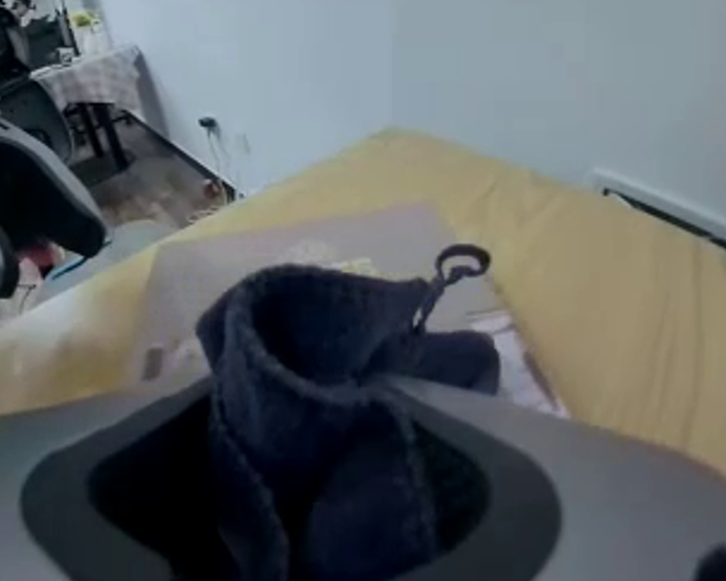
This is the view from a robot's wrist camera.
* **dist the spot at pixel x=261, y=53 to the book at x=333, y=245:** 0.942 m
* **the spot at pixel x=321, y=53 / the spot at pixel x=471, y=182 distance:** 0.610 m
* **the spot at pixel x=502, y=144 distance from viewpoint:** 0.482 m
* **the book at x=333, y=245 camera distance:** 0.199 m
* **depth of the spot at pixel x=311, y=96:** 0.799 m
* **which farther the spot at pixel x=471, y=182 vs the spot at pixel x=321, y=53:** the spot at pixel x=321, y=53
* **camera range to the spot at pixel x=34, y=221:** 0.154 m
